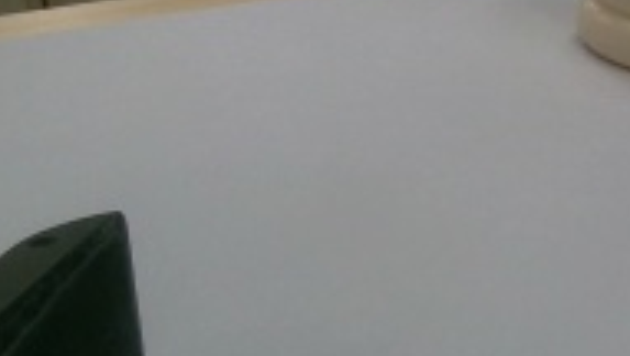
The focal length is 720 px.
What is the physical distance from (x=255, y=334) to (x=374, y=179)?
0.104m

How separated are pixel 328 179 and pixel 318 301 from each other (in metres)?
0.078

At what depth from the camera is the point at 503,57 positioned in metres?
0.438

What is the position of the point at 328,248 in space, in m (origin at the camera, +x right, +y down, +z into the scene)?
(0.006, 0.028, 0.280)

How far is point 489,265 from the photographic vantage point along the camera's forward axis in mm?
270

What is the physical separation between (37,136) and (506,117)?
0.755ft

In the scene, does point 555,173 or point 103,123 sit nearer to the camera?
point 555,173

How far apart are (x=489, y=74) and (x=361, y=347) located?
0.233 metres

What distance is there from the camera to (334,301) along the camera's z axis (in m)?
0.255

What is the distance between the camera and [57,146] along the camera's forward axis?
342 mm

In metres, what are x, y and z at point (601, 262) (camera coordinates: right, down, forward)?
(0.114, 0.033, 0.273)

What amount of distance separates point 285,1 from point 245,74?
117 mm

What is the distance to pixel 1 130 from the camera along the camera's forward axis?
0.353 metres

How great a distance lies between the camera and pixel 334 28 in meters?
0.472

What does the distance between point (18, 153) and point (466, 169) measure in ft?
0.662

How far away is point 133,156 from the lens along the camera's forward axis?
1.102 feet

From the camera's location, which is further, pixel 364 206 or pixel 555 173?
pixel 555 173

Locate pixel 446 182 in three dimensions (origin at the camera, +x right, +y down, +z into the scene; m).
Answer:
(0.060, 0.002, 0.319)

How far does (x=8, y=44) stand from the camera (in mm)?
436

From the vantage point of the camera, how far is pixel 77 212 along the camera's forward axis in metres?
0.299

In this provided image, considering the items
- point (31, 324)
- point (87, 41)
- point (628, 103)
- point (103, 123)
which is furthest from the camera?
point (87, 41)

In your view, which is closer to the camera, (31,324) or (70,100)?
(31,324)

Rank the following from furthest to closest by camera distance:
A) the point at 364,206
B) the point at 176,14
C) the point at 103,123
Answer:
the point at 176,14
the point at 103,123
the point at 364,206
